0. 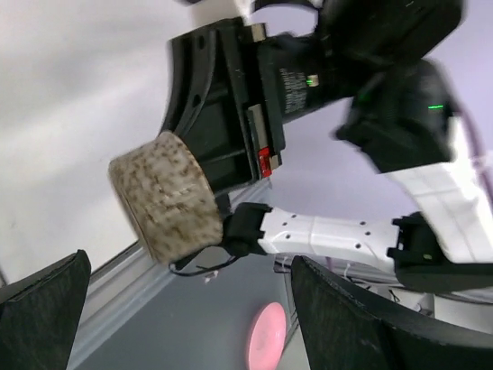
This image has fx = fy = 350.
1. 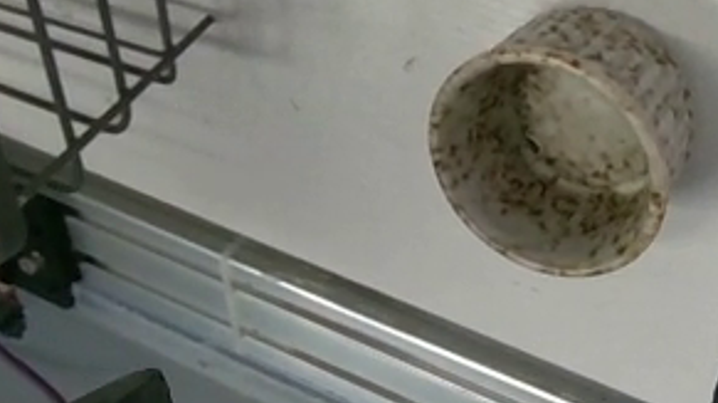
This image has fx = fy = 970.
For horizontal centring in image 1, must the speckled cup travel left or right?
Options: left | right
left
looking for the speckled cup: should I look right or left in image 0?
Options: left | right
left
